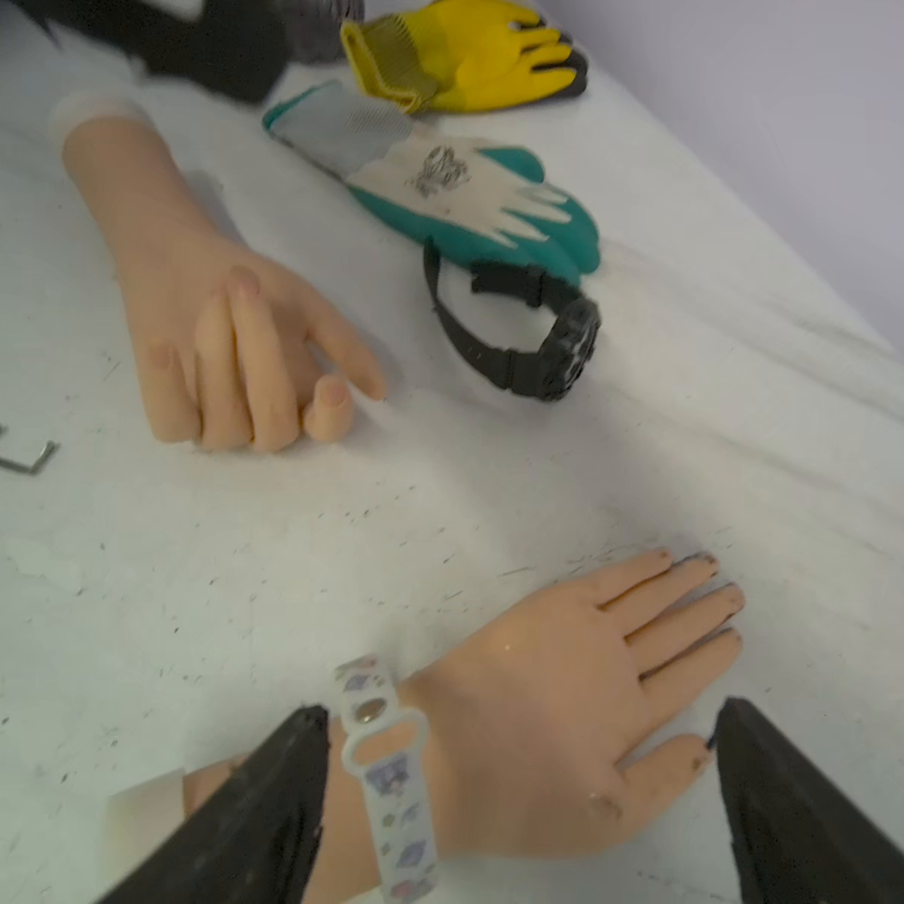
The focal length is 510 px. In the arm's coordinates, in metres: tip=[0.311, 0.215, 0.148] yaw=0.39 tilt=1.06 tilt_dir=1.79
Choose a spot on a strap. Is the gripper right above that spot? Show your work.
Strap: pixel (383, 744)
Spot straight below the gripper: (441, 754)
Gap right in the image ≈ -0.022 m
Gap up in the image ≈ -0.001 m
Image right, in the arm's axes = (cos(yaw), sin(yaw)) = (cos(0.39), sin(0.39)) = (0.925, 0.380)
Image up, in the arm's axes = (-sin(yaw), cos(yaw)) = (-0.380, 0.925)
Move = gap right · image right + gap up · image up = -0.022 · (0.925, 0.380) + (-0.001) · (-0.380, 0.925) = (-0.020, -0.009) m
Goal = tip + move = (0.311, 0.215) + (-0.020, -0.009) = (0.291, 0.206) m
Distance to move = √((-0.020)² + (-0.009)²) = 0.022 m
Lined up (within 0.02 m)? 0.022 ≥ 0.02, so no
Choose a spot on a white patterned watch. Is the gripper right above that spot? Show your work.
White patterned watch: pixel (395, 807)
Spot straight below the gripper: (441, 754)
Gap right in the image ≈ -0.016 m
Gap up in the image ≈ -0.013 m
Image right, in the arm's axes = (cos(yaw), sin(yaw)) = (cos(0.39), sin(0.39)) = (0.925, 0.380)
Image up, in the arm's axes = (-sin(yaw), cos(yaw)) = (-0.380, 0.925)
Move = gap right · image right + gap up · image up = -0.016 · (0.925, 0.380) + (-0.013) · (-0.380, 0.925) = (-0.010, -0.018) m
Goal = tip + move = (0.311, 0.215) + (-0.010, -0.018) = (0.301, 0.197) m
Distance to move = √((-0.010)² + (-0.018)²) = 0.021 m
Lined up (within 0.02 m)? 0.021 ≥ 0.02, so no
